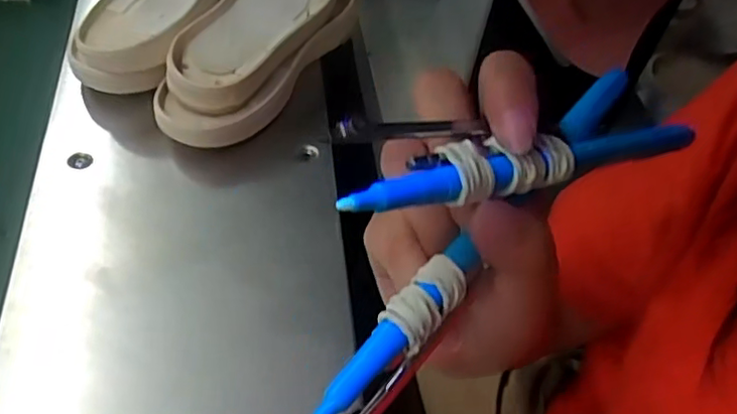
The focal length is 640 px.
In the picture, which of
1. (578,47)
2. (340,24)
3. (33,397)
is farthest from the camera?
(340,24)

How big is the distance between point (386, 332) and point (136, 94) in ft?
1.478

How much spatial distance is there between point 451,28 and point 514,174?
46.1 cm

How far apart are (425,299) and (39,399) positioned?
1.059ft

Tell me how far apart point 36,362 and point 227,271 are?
0.133m

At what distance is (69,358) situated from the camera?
416 millimetres

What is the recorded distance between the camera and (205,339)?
0.431 metres

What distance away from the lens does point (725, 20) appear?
0.853m

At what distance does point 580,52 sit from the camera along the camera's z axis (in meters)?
0.512

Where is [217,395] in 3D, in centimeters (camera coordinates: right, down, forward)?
(-9.6, 11.9, 40.9)

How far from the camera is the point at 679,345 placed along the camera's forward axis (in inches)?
11.70

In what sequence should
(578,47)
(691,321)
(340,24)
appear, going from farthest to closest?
(340,24) → (578,47) → (691,321)

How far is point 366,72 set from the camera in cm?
70.3

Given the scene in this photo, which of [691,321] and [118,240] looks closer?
[691,321]

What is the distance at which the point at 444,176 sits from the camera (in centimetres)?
17.0

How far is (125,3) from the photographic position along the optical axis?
1.908ft

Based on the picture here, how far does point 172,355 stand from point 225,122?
0.191 metres

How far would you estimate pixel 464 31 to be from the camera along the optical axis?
58.7 cm

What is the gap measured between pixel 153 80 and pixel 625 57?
397mm

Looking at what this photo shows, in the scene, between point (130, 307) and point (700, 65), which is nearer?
point (130, 307)

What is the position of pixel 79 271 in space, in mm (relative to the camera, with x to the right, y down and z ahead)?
(-202, 45, 451)

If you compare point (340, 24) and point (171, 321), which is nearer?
point (171, 321)

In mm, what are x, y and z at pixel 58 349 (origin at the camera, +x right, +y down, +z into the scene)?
(-201, 92, 420)
